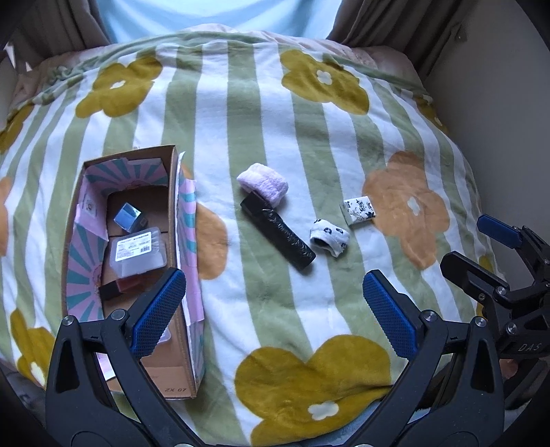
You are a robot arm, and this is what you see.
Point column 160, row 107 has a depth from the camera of three hundred sixty-one millimetres.
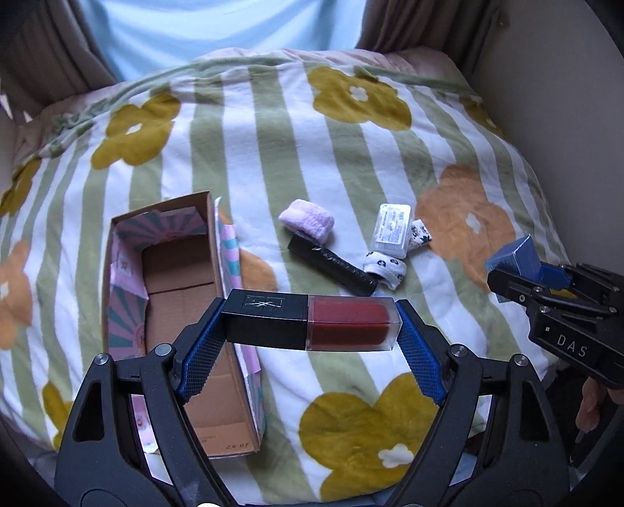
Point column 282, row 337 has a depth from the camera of one hundred one millimetres.
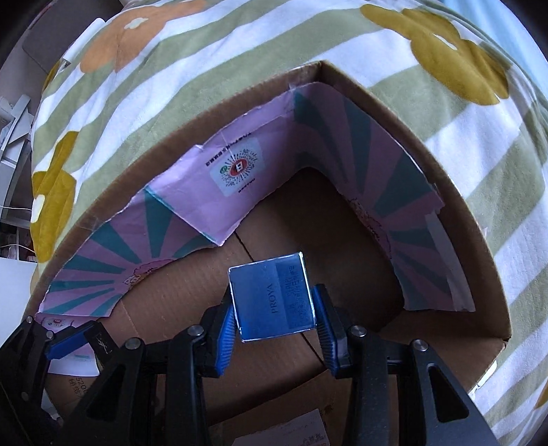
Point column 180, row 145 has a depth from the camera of seventy-six millimetres.
